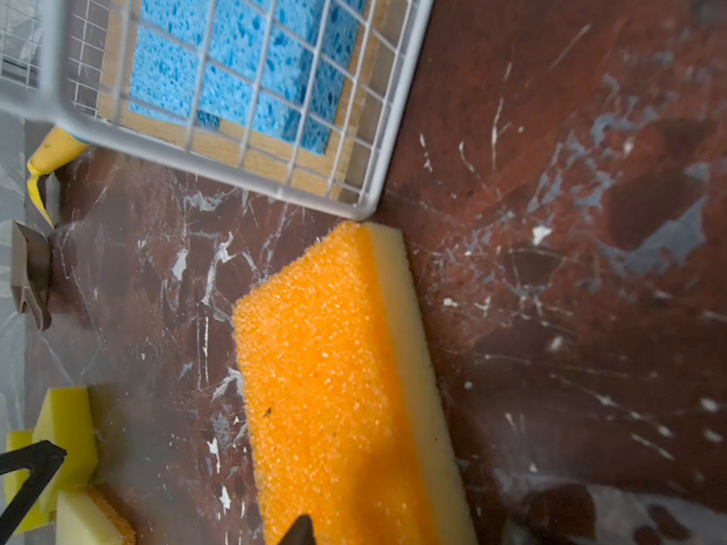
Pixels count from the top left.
1. Going to the pale yellow sponge located at [96, 537] and then back again, does the gripper move rightward first, in the camera's view?
A) yes
B) no
B
2. Taking rightward in the camera view as positive, is the sideways position of the pale yellow sponge located at [96, 537] minus that of the gripper negative or positive?
A) positive
B) negative
B
3. Suppose someone pokes the blue sponge located at [176, 8] so it slides left in the picture; does it go toward the centre or away from the centre of the frame?
A) toward the centre
B) away from the centre
B
4. If this photo were flipped left-to-right, on which side would the blue sponge located at [176, 8] appear, right or left?
A) left
B) right
B
5. Towing the pale yellow sponge located at [96, 537] and the orange-faced pale foam sponge located at [350, 445] away from the lens together, is the pale yellow sponge located at [96, 537] the trailing one?
A) no
B) yes
A
6. If this scene were split into depth-ordered layers for compositing, would the layer for the pale yellow sponge located at [96, 537] sit below the layer for the orange-faced pale foam sponge located at [350, 445]?
A) yes
B) no
A
